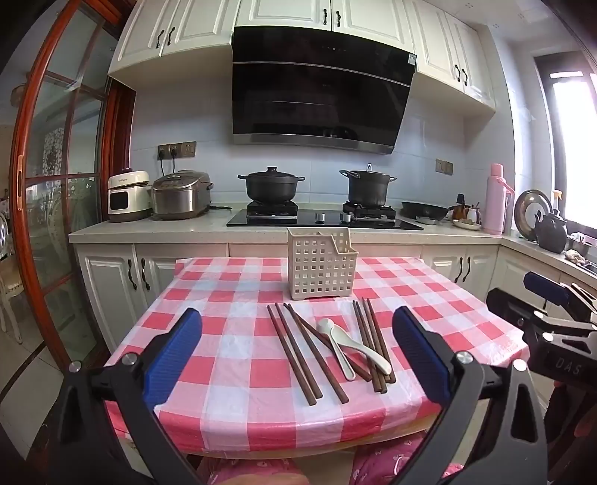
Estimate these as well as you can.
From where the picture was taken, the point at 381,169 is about 52.0 inches away.
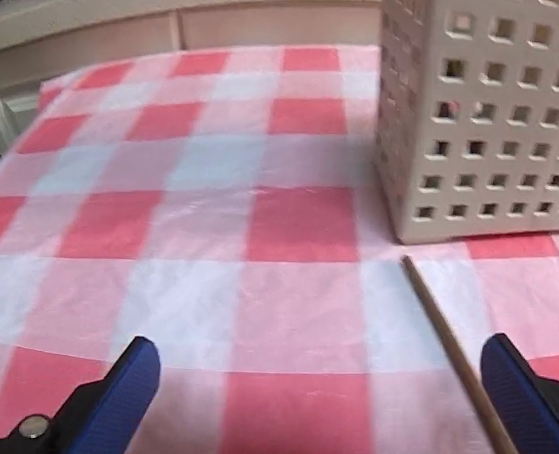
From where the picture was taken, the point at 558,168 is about 6.3 inches away.
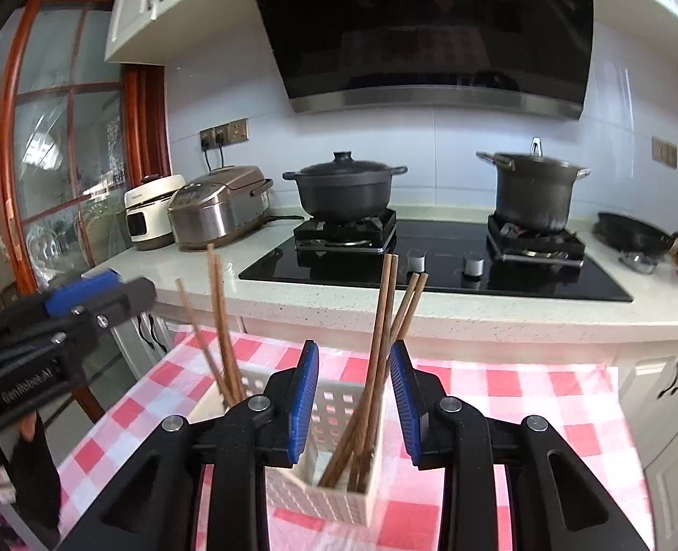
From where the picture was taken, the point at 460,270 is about 19.8 inches away.
